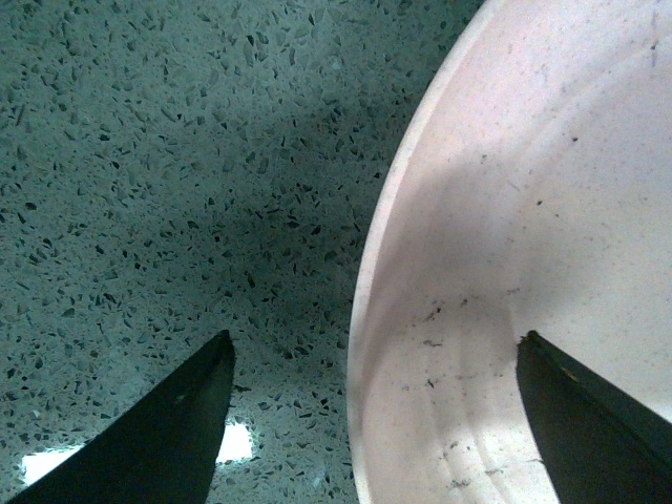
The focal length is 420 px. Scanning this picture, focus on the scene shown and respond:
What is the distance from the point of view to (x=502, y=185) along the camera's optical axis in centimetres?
10.2

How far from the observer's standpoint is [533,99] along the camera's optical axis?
9.8 centimetres

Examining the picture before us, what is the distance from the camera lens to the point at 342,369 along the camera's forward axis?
0.110 metres

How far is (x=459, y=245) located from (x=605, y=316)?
0.139 feet

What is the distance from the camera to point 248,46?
0.100m

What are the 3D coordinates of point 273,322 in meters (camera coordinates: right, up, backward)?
(-0.016, -0.017, -0.108)

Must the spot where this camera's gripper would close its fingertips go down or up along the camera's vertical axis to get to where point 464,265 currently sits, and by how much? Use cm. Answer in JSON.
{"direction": "up", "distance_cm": 2.0}

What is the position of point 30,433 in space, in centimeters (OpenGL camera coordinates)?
(-8.0, -4.6, -11.0)

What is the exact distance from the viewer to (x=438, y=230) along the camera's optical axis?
105 mm

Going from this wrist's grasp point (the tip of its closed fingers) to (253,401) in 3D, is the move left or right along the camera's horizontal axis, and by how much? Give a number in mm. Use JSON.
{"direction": "left", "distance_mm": 30}

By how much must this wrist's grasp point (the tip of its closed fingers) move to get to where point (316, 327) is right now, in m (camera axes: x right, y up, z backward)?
(-0.014, 0.004, -0.007)

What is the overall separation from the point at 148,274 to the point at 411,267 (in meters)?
0.066

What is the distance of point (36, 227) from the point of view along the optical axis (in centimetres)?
10.4

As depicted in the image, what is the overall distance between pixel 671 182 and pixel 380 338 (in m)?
0.083

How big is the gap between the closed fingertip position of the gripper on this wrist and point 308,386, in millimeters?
22

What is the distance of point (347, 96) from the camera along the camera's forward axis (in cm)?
10.2

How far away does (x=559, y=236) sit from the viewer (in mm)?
105

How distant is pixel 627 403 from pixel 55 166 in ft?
0.438

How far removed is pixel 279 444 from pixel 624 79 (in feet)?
0.414

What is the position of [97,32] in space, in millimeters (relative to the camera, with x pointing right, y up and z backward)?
(-57, 54, -99)

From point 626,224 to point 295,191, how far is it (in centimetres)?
8.3

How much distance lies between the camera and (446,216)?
104mm
